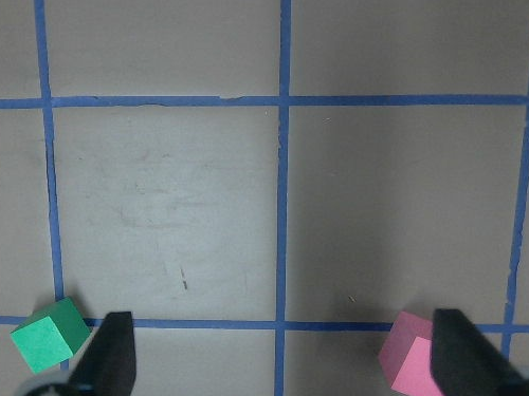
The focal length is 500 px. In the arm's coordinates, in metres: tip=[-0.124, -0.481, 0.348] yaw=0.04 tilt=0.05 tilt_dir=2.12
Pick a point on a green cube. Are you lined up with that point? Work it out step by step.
Green cube: at (51, 336)
Where the gripper would land: (274, 182)
Gap right in the image ~ -0.226 m
Gap up in the image ~ -0.147 m
Image right, in the arm's axes = (cos(yaw), sin(yaw)) = (cos(0.04), sin(0.04)) = (0.999, 0.040)
Image up, in the arm's axes = (-sin(yaw), cos(yaw)) = (-0.040, 0.999)
Move = gap right * image right + gap up * image up = -0.226 * (0.999, 0.040) + (-0.147) * (-0.040, 0.999) = (-0.220, -0.156) m
New position = tip + move = (-0.124, -0.481) + (-0.220, -0.156) = (-0.344, -0.637) m
Length of the move = sqrt((-0.220)**2 + (-0.156)**2) = 0.270 m
Lined up (within 0.02 m)? 0.270 >= 0.02, so no
